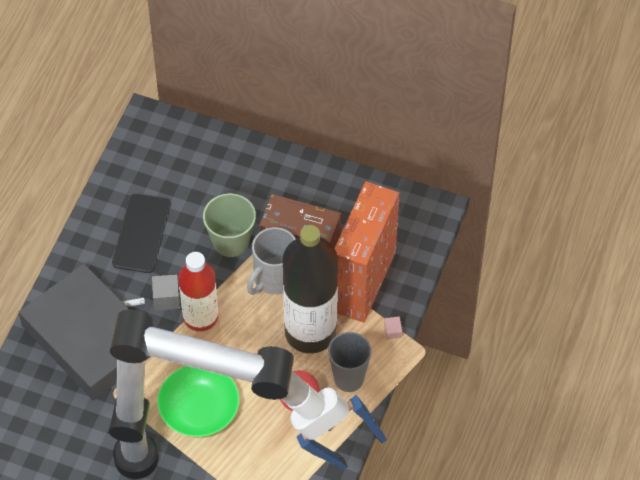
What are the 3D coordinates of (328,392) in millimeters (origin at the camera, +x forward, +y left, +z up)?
(3085, -13, -228)

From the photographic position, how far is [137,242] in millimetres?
3554

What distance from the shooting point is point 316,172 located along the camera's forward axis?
3.640 m

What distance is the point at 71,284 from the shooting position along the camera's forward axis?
3.460m

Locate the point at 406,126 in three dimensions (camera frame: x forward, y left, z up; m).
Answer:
(3.705, -0.155, 0.204)

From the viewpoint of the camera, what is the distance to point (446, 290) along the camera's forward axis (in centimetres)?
412.8

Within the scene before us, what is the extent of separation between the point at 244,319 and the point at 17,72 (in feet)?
4.769

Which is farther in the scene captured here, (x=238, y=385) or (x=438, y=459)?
(x=438, y=459)

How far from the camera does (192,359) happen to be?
297.4cm

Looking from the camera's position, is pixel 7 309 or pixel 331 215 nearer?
pixel 331 215

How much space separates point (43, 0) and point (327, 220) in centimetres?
157.5

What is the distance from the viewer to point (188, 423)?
3.376 metres

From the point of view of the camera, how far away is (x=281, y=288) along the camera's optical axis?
3.494 m

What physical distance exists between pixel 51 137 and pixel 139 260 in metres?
1.159

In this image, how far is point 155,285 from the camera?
11.382 feet

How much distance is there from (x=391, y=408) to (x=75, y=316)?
1.033m

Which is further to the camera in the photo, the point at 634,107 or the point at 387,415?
the point at 634,107

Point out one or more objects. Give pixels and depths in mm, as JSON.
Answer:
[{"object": "phone", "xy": [141, 233], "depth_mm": 3563}, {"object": "cup", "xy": [349, 360], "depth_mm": 3418}]
